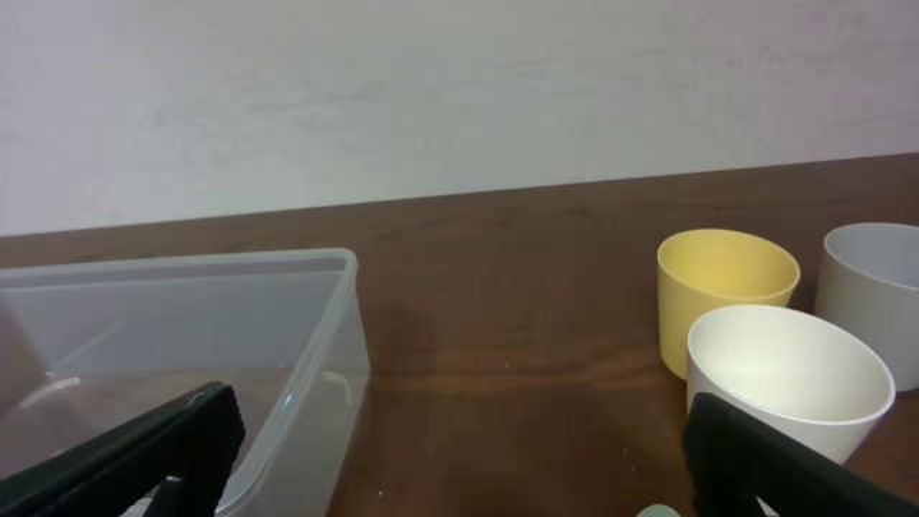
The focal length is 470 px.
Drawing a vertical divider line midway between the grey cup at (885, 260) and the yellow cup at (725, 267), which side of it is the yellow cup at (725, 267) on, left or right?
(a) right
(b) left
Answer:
b
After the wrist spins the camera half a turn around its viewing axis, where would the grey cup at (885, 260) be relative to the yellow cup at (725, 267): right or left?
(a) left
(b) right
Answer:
a
